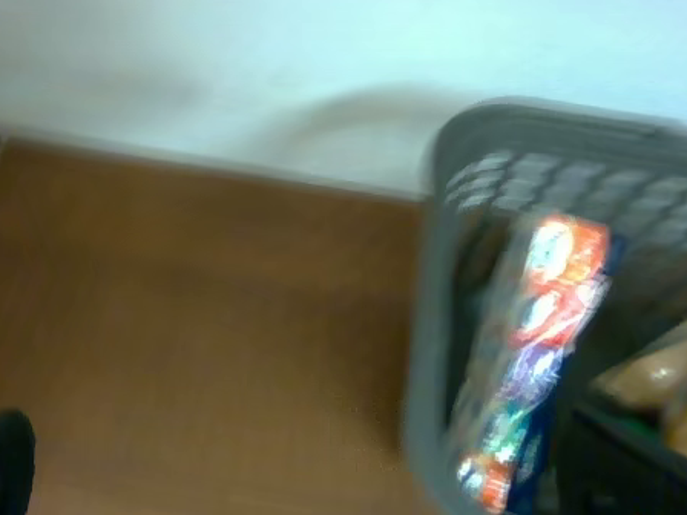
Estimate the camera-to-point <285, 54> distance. ~49.6 centimetres
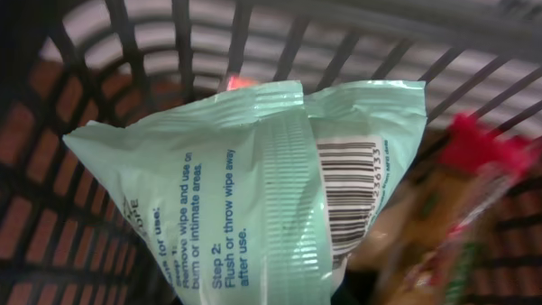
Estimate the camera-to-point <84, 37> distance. ~16.0 centimetres
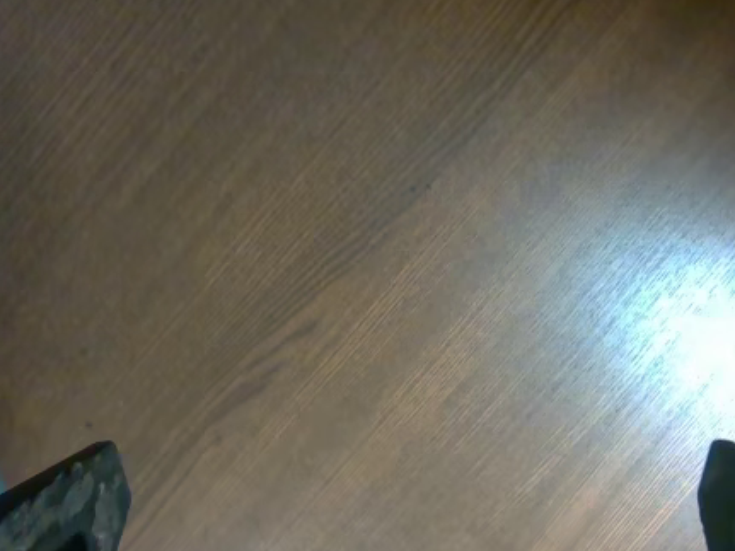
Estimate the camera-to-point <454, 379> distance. ~36.4 centimetres
